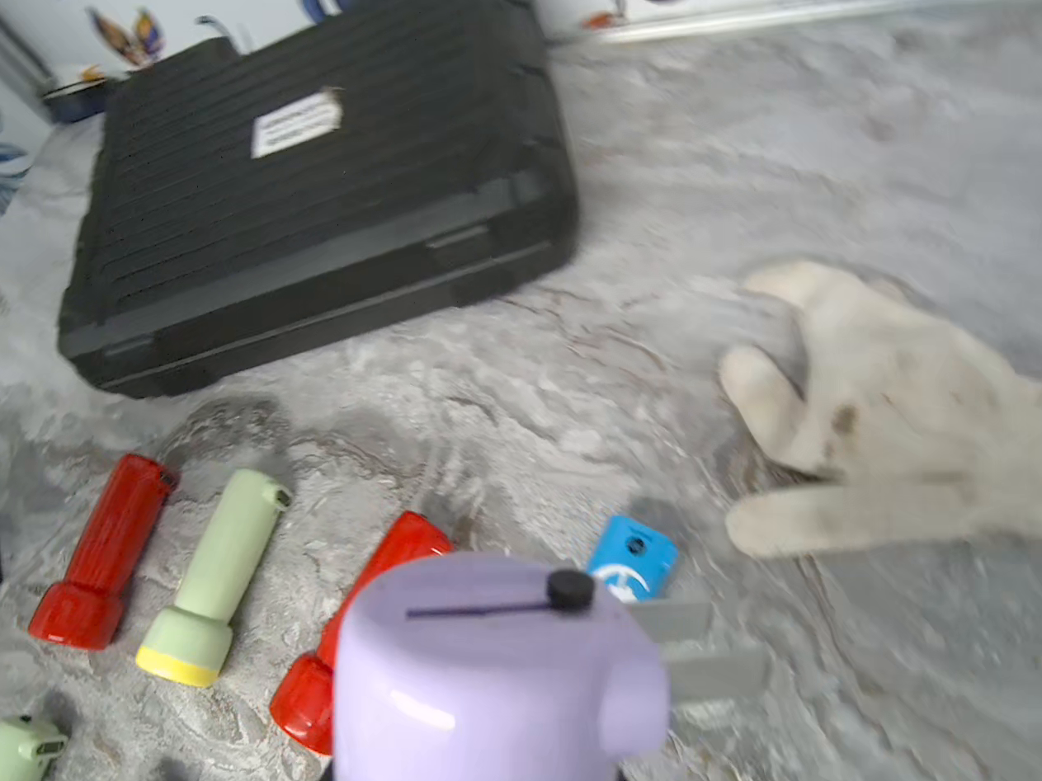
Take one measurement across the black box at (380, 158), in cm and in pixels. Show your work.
Actual span ~ 35.1 cm
Opposite edges: (77, 252), (556, 105)
Span in the image = sqrt((556 - 77)**2 + (252 - 105)**2) = 501 px
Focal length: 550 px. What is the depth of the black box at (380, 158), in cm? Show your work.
Distance from the camera = focal length * actual span / span in the image = 550 * 35.1 / 501 = 38.5 cm
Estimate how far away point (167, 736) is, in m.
0.33
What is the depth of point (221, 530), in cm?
33.8
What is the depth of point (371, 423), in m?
0.37
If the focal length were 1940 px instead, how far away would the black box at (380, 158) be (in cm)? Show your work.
Distance from the camera = focal length * actual span / span in the image = 1940 * 35.1 / 501 = 135.9 cm
